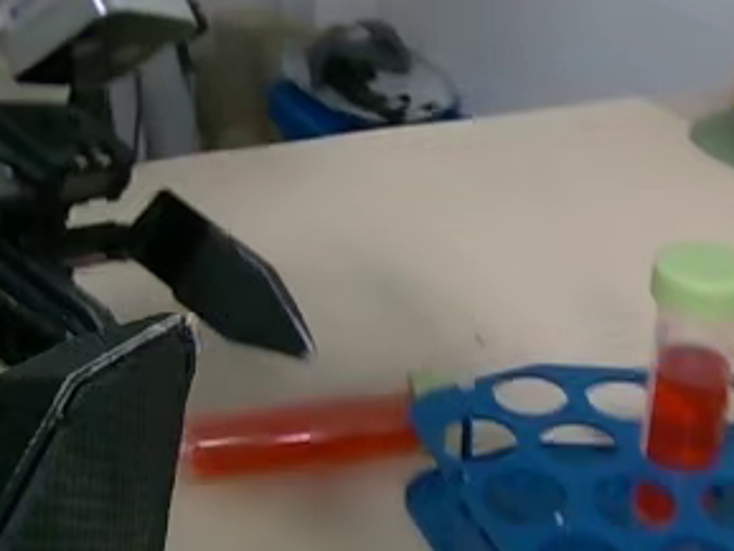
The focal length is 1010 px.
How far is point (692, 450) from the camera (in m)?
0.345
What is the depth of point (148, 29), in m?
0.281
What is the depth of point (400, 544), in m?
0.370
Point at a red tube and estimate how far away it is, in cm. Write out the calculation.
Pixel: (300, 432)
Endpoints: (297, 405), (306, 470)
Size in pixels = √((306 - 297)² + (470 - 405)²) = 66 px
Physical size ≈ 2.7 cm
Distance from the camera = focal length × physical size / size in pixels = 1010 × 2.7 / 66 = 41.3 cm
